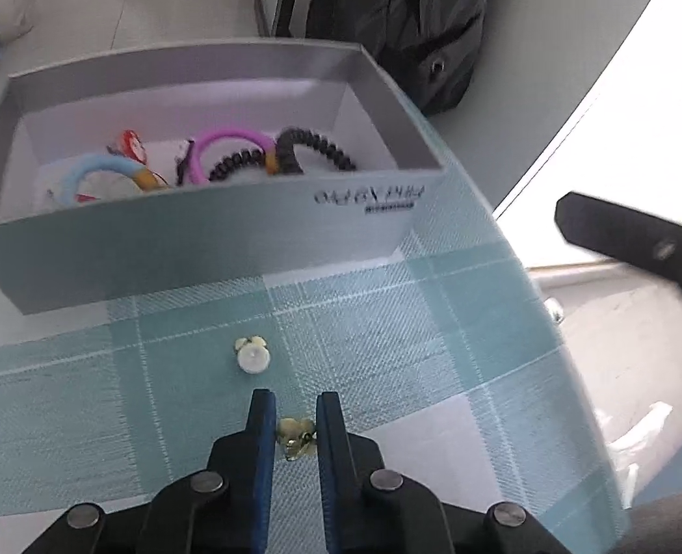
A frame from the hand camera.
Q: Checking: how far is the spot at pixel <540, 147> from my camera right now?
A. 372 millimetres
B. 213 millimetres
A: A. 372 millimetres
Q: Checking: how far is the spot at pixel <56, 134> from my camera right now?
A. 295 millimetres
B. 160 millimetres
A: B. 160 millimetres
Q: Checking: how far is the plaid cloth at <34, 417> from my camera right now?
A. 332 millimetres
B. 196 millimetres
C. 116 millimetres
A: C. 116 millimetres
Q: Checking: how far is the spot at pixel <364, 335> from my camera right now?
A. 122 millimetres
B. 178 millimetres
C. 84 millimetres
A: B. 178 millimetres
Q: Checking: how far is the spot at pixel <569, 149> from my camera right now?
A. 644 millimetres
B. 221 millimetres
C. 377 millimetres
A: C. 377 millimetres
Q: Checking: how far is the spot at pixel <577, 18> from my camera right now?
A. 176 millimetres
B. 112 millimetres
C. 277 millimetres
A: C. 277 millimetres
